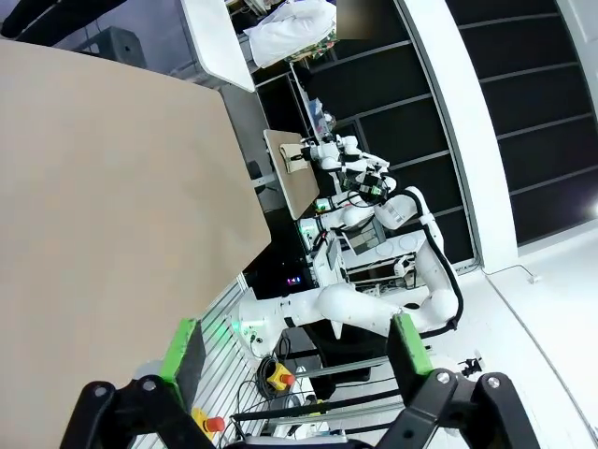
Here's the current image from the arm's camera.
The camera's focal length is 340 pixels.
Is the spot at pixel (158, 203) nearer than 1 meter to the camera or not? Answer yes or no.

yes

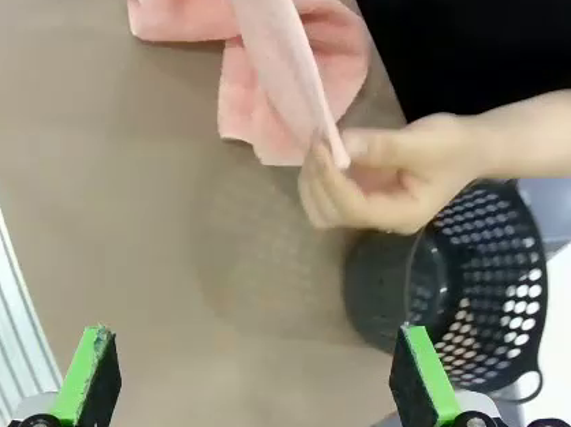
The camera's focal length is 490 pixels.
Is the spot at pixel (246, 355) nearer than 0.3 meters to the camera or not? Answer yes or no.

no

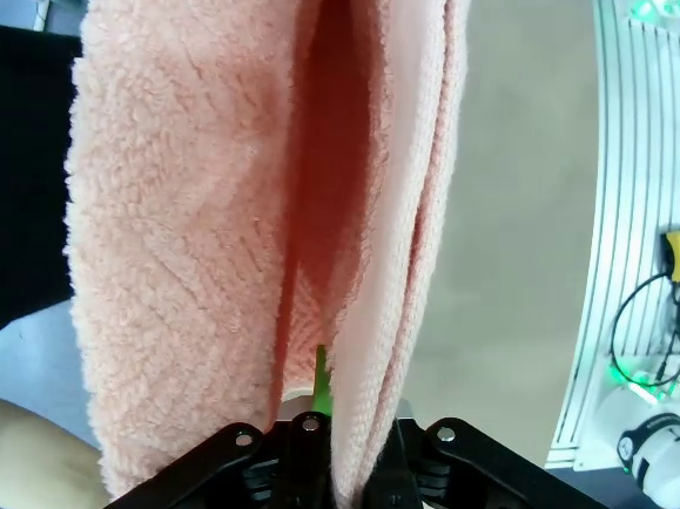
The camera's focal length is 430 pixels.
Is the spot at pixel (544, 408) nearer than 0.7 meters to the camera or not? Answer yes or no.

yes

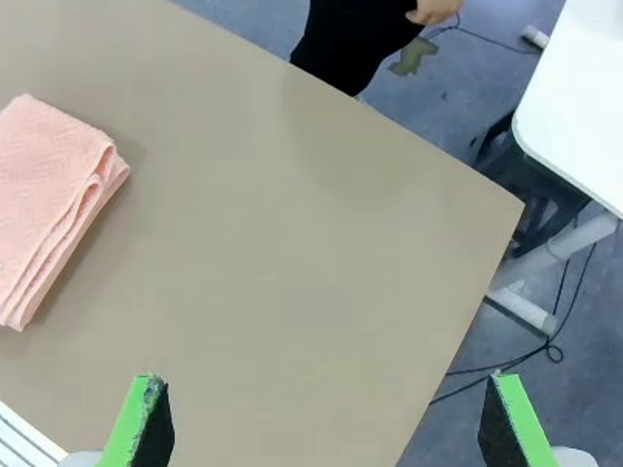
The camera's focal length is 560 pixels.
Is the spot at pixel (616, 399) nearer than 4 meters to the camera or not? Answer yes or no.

yes

